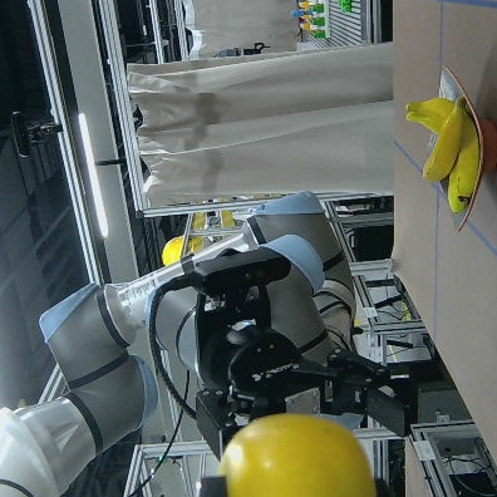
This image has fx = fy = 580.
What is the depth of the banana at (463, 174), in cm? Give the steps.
Physical size ≈ 15.8 cm
Opposite edges: (456, 212), (474, 122)
Size in the image = sqrt((474 - 456)^2 + (212 - 122)^2) = 92 px
Depth = focal length * physical size / size in the image = 580 * 15.8 / 92 = 99.6 cm
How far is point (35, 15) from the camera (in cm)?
148.7
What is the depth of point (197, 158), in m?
2.178
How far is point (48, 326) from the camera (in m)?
0.959
